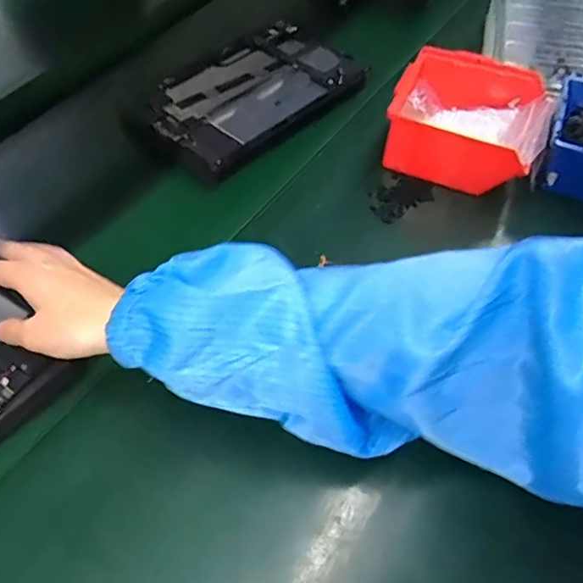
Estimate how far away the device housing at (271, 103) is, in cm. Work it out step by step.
Opposite edges: (182, 163), (345, 54)
True size ≈ 21.7 cm
Size in pixels = sqrt((345 - 182)^2 + (163 - 54)^2) = 196 px
Focal length ≈ 540 px
Distance from the camera = focal length * true size / size in pixels = 540 * 21.7 / 196 = 59.8 cm
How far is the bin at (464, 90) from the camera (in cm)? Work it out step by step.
Opposite edges: (388, 120), (532, 159)
True size ≈ 14.6 cm
Size in pixels = sqrt((532 - 388)^2 + (159 - 120)^2) = 149 px
Distance from the camera = focal length * true size / size in pixels = 540 * 14.6 / 149 = 52.9 cm
